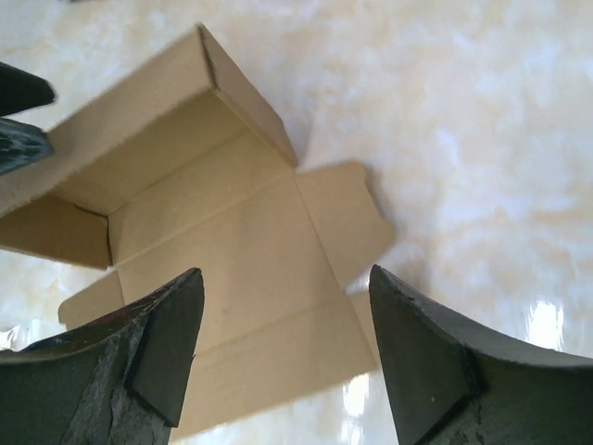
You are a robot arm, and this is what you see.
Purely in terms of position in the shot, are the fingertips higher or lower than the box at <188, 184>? lower
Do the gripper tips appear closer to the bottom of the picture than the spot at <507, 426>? no
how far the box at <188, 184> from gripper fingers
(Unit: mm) 171mm
